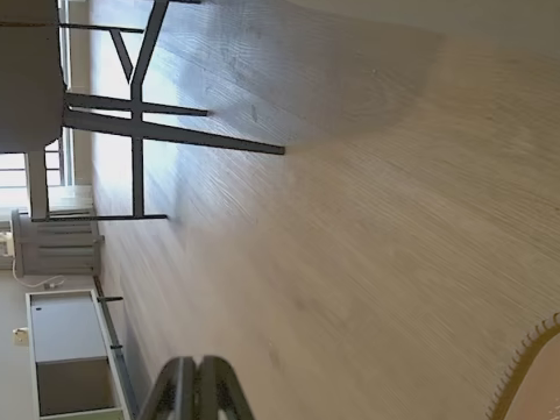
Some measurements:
<question>How far is the spot at pixel (456, 367) from me, looking through this camera? Give it in m. Answer in JSON.</question>
<answer>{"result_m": 0.70}</answer>
<question>At what distance from the camera does the spot at pixel (352, 356) appear? Give it in m. Answer in JSON.</question>
<answer>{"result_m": 0.92}</answer>
<question>Estimate depth: the spot at pixel (79, 417). Give it in m. Answer in JSON.</question>
<answer>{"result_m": 2.13}</answer>
<question>Is the spot at pixel (117, 314) set back farther from the camera than the spot at pixel (193, 298)? Answer in JSON.</question>
<answer>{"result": true}</answer>
<question>How much distance separates the camera from the spot at pixel (93, 251)? Give it in m. Answer in JSON.</question>
<answer>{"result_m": 3.89}</answer>
<question>How far off is the spot at pixel (416, 208) from whoever took this picture? Give it in m. Answer in JSON.</question>
<answer>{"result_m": 0.78}</answer>
